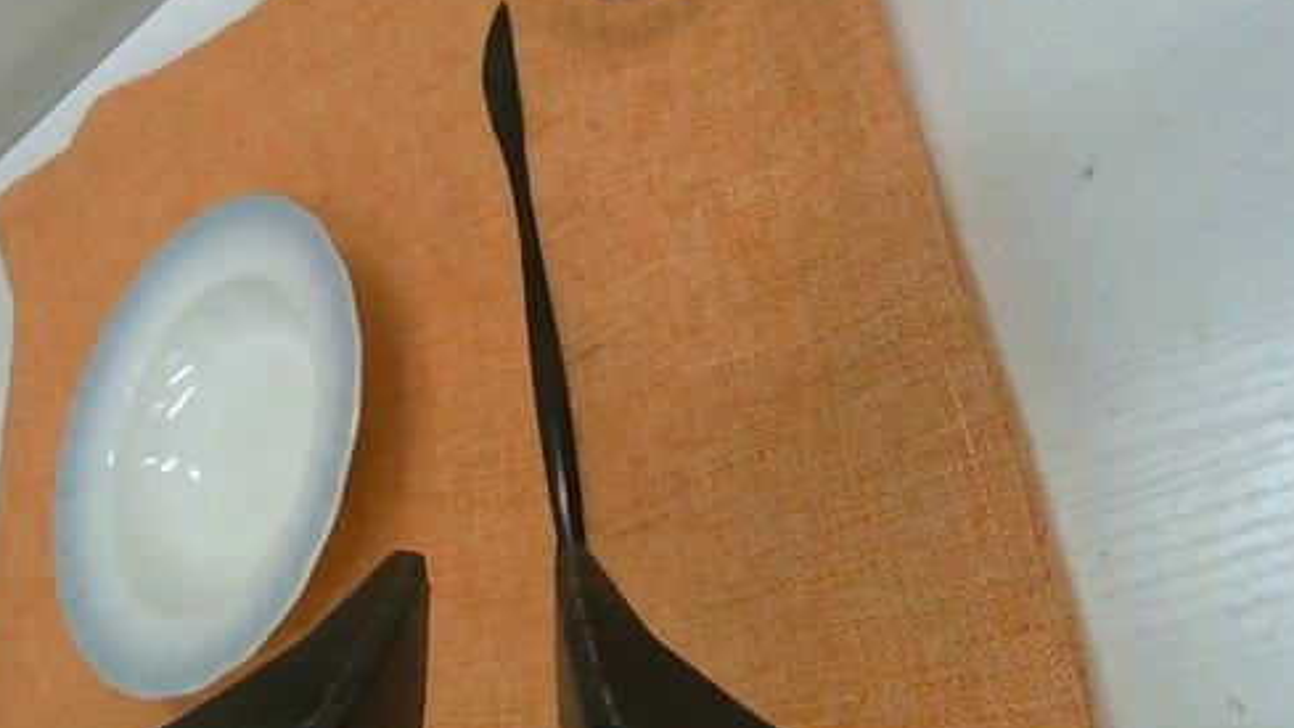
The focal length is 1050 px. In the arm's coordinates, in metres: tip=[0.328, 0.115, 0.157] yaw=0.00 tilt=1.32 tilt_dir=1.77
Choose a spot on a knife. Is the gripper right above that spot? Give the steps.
Knife: at (527, 244)
Where the gripper would land: (831, 666)
Gap right in the picture ≈ -0.079 m
Gap up in the picture ≈ 0.137 m
Picture right, in the arm's axes = (cos(yaw), sin(yaw)) = (cos(0.00), sin(0.00)) = (1.000, 0.000)
Picture up, in the arm's axes = (-sin(yaw), cos(yaw)) = (0.000, 1.000)
Move = gap right × picture right + gap up × picture up = -0.079 × (1.000, 0.000) + 0.137 × (0.000, 1.000) = (-0.079, 0.137) m
Target = tip + move = (0.328, 0.115) + (-0.079, 0.137) = (0.249, 0.252) m
Distance to move = √((-0.079)² + 0.137²) = 0.158 m
Lined up (within 0.02 m)? 0.158 ≥ 0.02, so no
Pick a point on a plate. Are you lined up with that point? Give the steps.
Plate: at (205, 443)
Where the gripper would land: (831, 666)
Gap right in the picture ≈ -0.233 m
Gap up in the picture ≈ 0.110 m
Picture right, in the arm's axes = (cos(yaw), sin(yaw)) = (cos(0.00), sin(0.00)) = (1.000, 0.000)
Picture up, in the arm's axes = (-sin(yaw), cos(yaw)) = (0.000, 1.000)
Move = gap right × picture right + gap up × picture up = -0.233 × (1.000, 0.000) + 0.110 × (0.000, 1.000) = (-0.233, 0.110) m
Target = tip + move = (0.328, 0.115) + (-0.233, 0.110) = (0.095, 0.225) m
Distance to move = √((-0.233)² + 0.110²) = 0.258 m
Lined up (within 0.02 m)? 0.258 ≥ 0.02, so no
